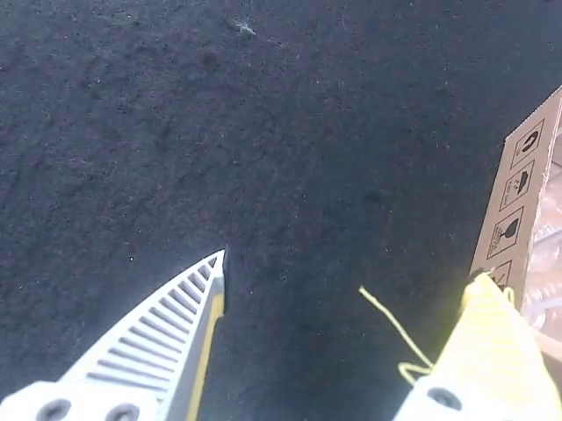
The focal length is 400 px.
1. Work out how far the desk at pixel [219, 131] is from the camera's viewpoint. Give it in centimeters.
Estimated at 23.2 cm.
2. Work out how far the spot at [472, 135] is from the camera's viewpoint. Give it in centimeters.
Estimated at 25.8 cm.
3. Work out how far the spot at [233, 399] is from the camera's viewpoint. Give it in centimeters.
Estimated at 17.3 cm.
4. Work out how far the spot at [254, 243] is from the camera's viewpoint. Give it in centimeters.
Estimated at 20.5 cm.
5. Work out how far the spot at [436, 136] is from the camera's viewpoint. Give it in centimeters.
Estimated at 25.4 cm.
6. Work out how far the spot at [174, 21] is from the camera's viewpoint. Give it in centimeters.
Estimated at 26.1 cm.
